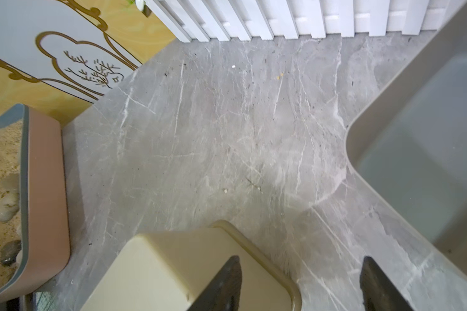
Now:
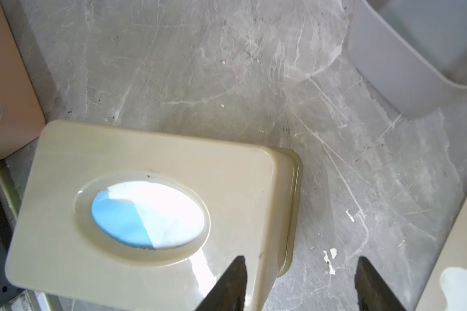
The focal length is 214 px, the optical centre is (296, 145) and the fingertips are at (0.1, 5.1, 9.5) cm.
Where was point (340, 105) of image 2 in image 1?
[349, 243]
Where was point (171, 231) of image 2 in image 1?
out of view
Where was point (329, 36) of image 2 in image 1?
[332, 158]
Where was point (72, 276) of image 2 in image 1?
out of view
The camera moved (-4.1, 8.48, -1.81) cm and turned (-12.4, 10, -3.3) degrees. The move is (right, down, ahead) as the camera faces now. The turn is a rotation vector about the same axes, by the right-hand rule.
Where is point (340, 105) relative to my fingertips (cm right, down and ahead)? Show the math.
Same point in image 1: (349, 243)
Lens distortion: small, but non-square pixels can throw off triangulation
Estimated depth ≈ 24.2 cm
Right of the camera ≈ 5.0 cm
Down from the camera ≈ -4.2 cm
From the fingertips = (right, down, depth) − fingertips = (5.0, -4.2, 24.2) − (0.1, 5.1, 9.5) = (4.9, -9.3, 14.7) cm
Would the fingertips close on that exact spot? no
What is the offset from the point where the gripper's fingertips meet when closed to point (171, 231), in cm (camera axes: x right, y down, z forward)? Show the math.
Same point in image 1: out of view, so can't triangulate
Estimated depth ≈ 14.8 cm
Right of the camera ≈ -8.7 cm
Down from the camera ≈ 5.6 cm
From the fingertips = (right, down, depth) − fingertips = (-8.7, 5.6, 14.8) − (0.1, 5.1, 9.5) = (-8.8, 0.5, 5.3) cm
Would the fingertips close on that exact spot? no
